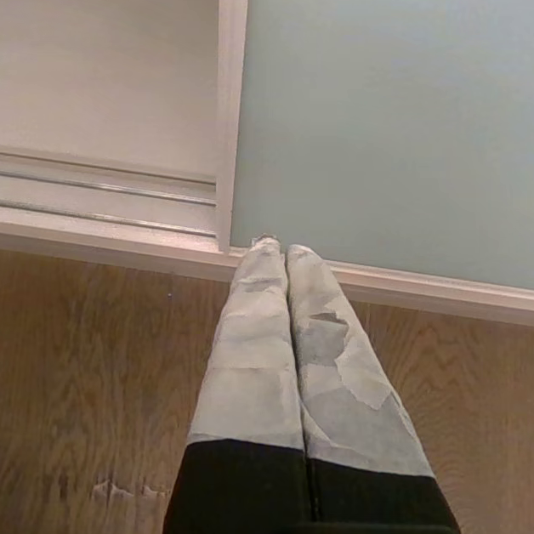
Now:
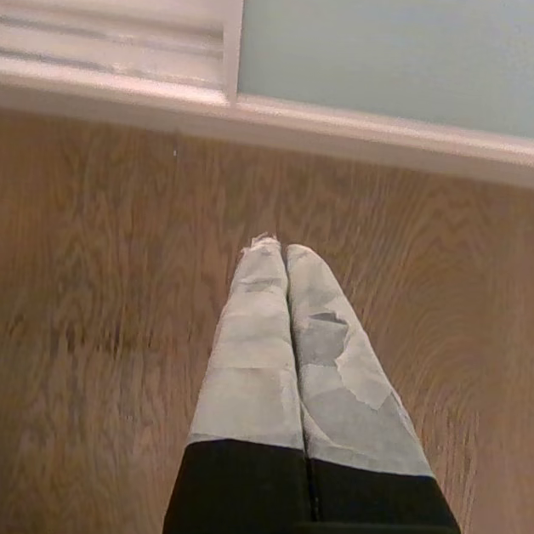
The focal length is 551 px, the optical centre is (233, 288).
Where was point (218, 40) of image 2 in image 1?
[211, 191]
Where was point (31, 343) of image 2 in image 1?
[23, 491]
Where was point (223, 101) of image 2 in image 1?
[216, 249]
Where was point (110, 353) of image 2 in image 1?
[103, 500]
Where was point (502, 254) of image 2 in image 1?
[492, 392]
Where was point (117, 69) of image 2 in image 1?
[114, 219]
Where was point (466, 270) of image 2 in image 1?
[458, 409]
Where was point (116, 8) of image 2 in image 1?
[114, 164]
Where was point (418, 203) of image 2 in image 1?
[408, 341]
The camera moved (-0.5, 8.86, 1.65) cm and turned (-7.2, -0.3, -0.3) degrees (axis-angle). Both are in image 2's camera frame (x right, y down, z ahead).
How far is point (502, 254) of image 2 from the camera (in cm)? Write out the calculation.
In image 1: (492, 392)
Lens distortion: small
With the camera's turn undone = (492, 392) rotated by (7.2, 0.3, 0.3) degrees = (491, 323)
Disparity in y = 323 - 254 = 69 px
Pixels from centre = 323 - 288 = 35 px
Depth = (focal length * move down - pixels from centre * move ahead) / disparity = (551 * 8.86 - 35 * 1.65) / 69 = (4881.86 - 57.75) / 69 = 4824.11 / 69 = 69.9 cm
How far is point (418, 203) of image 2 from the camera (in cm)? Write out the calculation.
In image 1: (408, 341)
Lens distortion: small
With the camera's turn undone = (408, 341) rotated by (7.2, 0.3, 0.3) degrees = (410, 273)
Disparity in y = 273 - 203 = 70 px
Pixels from centre = 273 - 288 = -15 px
Depth = (focal length * move down - pixels from centre * move ahead) / disparity = (551 * 8.86 - (-15) * 1.65) / 70 = (4881.86 - (-24.75)) / 70 = 4906.61 / 70 = 70.1 cm
